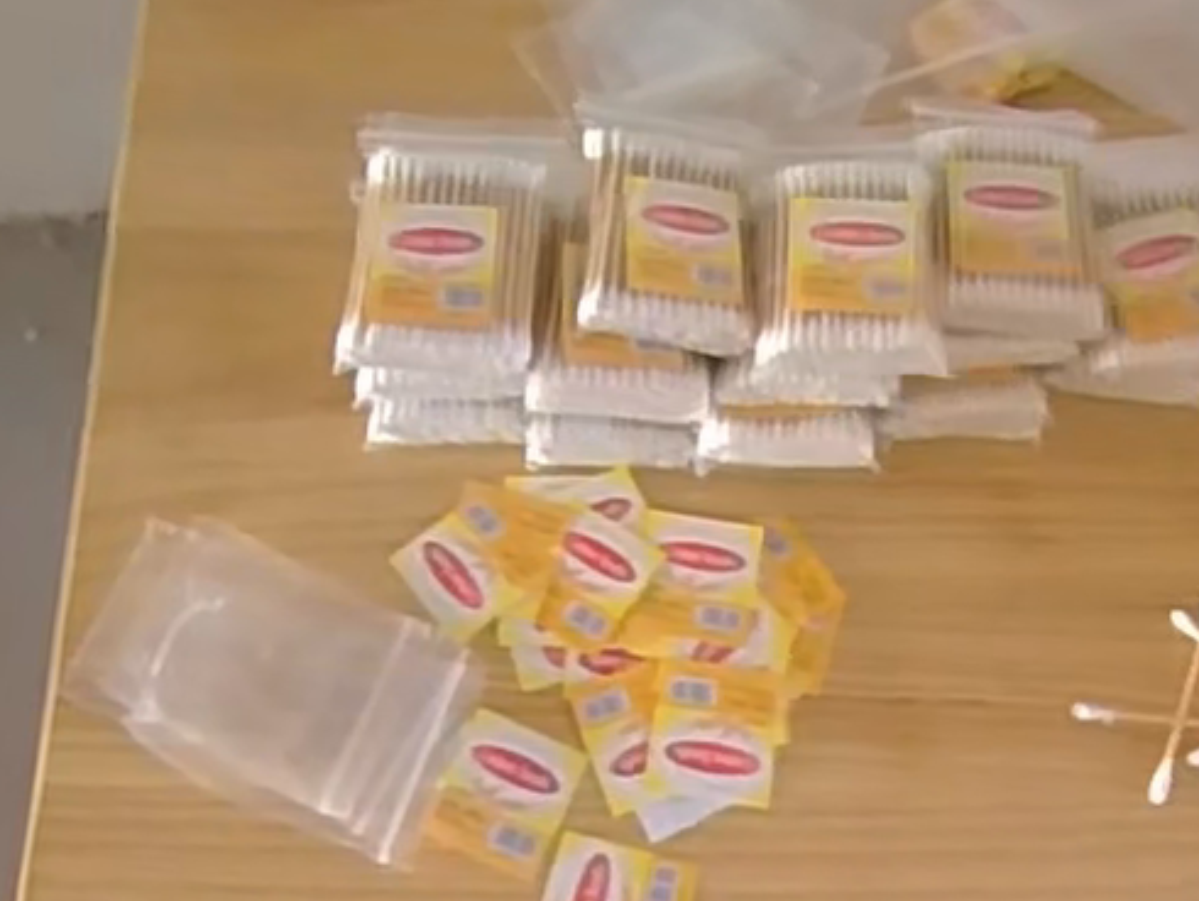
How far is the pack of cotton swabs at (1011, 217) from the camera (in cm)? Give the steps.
Edges: (1022, 117), (1024, 338)
Physical size ~ 7.3 cm
Size in pixels = sqrt((1024 - 1022)**2 + (338 - 117)**2) = 221 px
Focal length ~ 1640 px
Depth = focal length * physical size / size in pixels = 1640 * 7.3 / 221 = 54.2 cm
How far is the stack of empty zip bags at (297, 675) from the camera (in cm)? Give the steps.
Edges: (102, 603), (444, 769)
Physical size ~ 11.9 cm
Size in pixels = sqrt((444 - 102)**2 + (769 - 603)**2) = 380 px
Depth = focal length * physical size / size in pixels = 1640 * 11.9 / 380 = 51.4 cm
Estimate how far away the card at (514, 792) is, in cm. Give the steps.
Edges: (532, 728), (478, 863)
Physical size ~ 4.5 cm
Size in pixels = sqrt((532 - 478)**2 + (863 - 728)**2) = 145 px
Depth = focal length * physical size / size in pixels = 1640 * 4.5 / 145 = 50.9 cm
